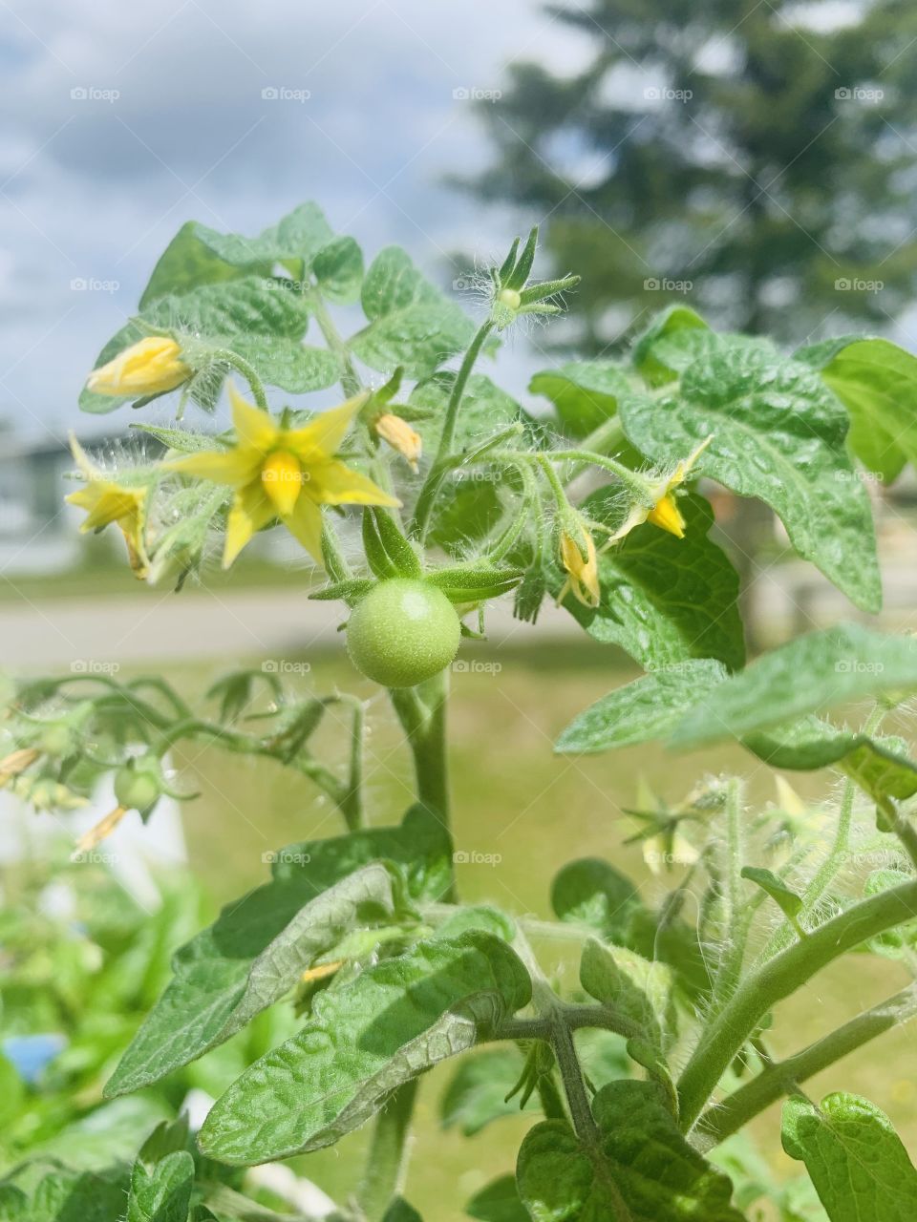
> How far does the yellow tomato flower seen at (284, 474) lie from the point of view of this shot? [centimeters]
The camera is 16.2 cm from the yellow tomato flower seen at (284, 474).
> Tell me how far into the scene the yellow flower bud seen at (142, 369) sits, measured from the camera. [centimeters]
The depth is 18.4 cm.
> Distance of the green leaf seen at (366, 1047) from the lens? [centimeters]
15.9 cm.
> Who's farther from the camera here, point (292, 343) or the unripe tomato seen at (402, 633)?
Point (292, 343) sits farther back.
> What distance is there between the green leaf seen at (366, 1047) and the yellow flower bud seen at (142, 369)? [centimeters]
About 7.9 cm.
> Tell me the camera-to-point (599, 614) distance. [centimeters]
About 19.4 cm.
